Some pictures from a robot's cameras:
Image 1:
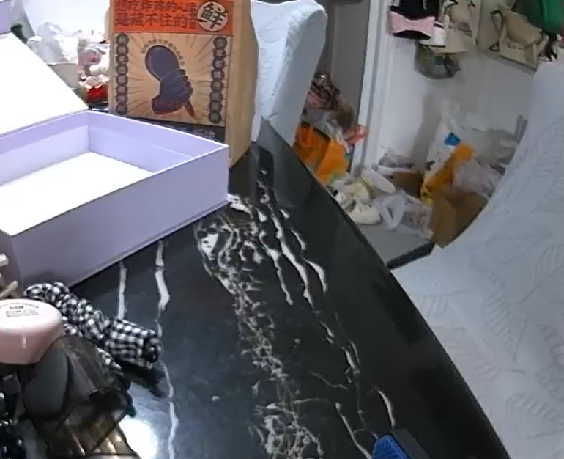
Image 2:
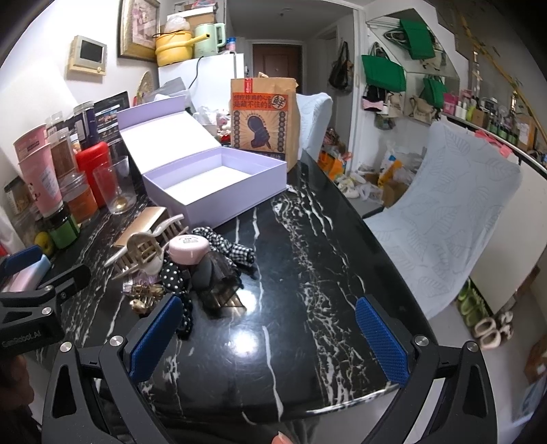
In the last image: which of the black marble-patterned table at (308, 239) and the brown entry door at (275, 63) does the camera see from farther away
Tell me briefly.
It's the brown entry door.
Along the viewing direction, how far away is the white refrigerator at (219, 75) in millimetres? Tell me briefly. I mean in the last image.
Roughly 911 millimeters.
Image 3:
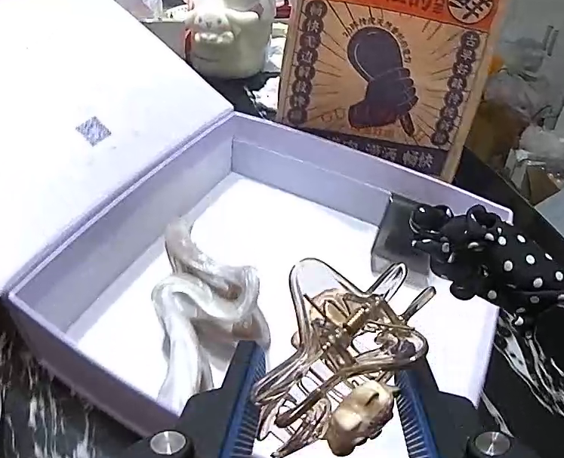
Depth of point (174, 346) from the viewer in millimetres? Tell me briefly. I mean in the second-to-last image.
Roughly 170 millimeters from the viewpoint.
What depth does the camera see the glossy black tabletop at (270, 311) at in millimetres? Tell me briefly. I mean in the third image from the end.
Roughly 297 millimeters from the viewpoint.
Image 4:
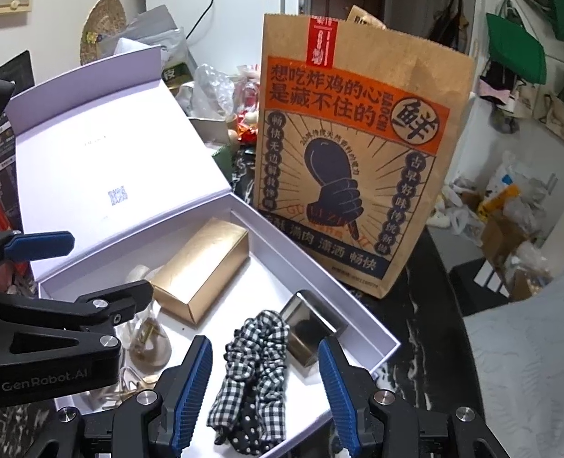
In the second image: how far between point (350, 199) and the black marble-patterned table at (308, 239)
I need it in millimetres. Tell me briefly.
They're about 1731 millimeters apart.
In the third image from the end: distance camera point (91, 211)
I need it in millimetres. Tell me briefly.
Close to 345 millimeters.
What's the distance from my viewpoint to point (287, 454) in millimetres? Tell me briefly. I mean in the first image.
That's 203 millimeters.
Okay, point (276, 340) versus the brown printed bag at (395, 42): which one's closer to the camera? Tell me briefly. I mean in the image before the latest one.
Point (276, 340).
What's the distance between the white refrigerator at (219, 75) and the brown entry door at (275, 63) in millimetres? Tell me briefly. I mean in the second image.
I get 2997 millimeters.
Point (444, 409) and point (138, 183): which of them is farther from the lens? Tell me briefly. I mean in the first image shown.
Farther: point (138, 183)
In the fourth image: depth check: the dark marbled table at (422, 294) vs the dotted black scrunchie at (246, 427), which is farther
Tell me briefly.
The dark marbled table sits farther back.
